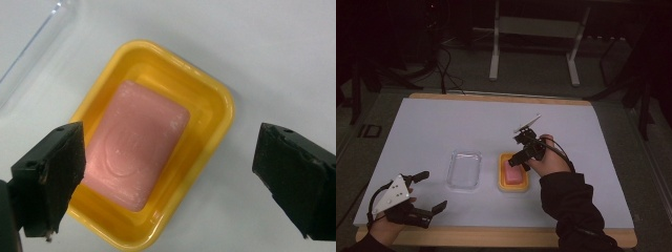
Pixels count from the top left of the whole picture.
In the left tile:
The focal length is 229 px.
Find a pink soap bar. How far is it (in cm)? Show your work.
Location: (134, 144)
Edge pixels: (105, 196), (158, 93)
Size in pixels = sqrt((158 - 105)**2 + (196 - 93)**2) = 116 px
Physical size ~ 7.5 cm
Depth = focal length * physical size / size in pixels = 229 * 7.5 / 116 = 14.8 cm
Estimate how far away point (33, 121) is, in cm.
19.5
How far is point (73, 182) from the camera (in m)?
0.09
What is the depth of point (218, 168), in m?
0.18
